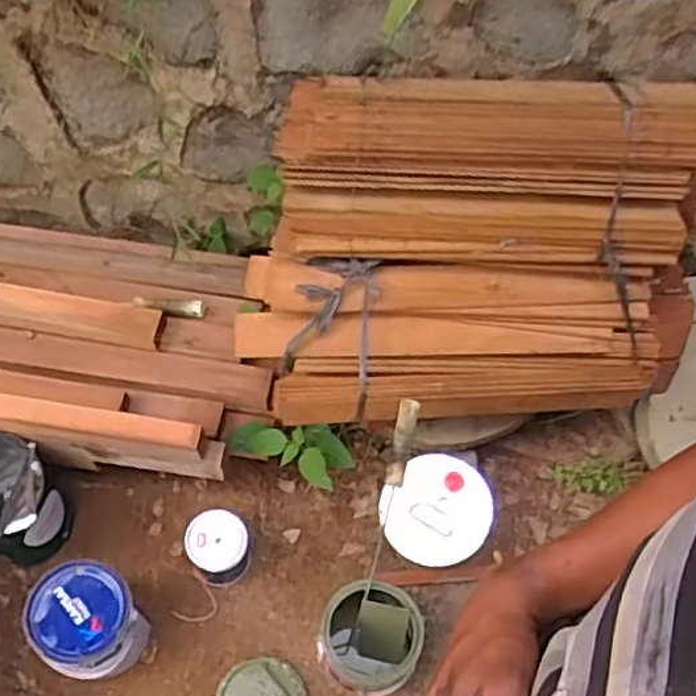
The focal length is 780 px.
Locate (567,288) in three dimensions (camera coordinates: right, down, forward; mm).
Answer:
(360, -96, 1303)

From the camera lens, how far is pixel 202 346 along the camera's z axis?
1.489 m

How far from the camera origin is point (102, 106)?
1384 mm

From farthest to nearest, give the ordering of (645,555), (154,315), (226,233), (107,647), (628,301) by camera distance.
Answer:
(226,233) → (154,315) → (628,301) → (107,647) → (645,555)

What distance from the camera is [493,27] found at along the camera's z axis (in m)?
1.292

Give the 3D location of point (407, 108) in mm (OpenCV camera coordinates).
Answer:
(88, -350, 1192)

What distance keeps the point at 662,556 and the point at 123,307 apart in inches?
50.87

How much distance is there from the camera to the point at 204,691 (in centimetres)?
135.3

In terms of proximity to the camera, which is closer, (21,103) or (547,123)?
(547,123)

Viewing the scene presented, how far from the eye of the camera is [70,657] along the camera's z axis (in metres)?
1.186

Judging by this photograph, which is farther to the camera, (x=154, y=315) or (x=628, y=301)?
(x=154, y=315)

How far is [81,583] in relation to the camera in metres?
1.226

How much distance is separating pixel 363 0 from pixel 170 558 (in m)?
1.012

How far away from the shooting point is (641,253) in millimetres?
1296

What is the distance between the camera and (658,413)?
1551mm

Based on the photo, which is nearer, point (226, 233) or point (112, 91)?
point (112, 91)

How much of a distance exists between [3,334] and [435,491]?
86.5 cm

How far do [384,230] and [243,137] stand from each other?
1.188 feet

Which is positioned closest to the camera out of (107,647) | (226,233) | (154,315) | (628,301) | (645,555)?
(645,555)

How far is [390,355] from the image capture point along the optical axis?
127.7 cm

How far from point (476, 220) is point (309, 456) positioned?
0.492 m

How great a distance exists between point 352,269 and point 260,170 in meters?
0.360

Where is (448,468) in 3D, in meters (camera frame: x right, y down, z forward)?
(0.175, 0.210, 1.344)
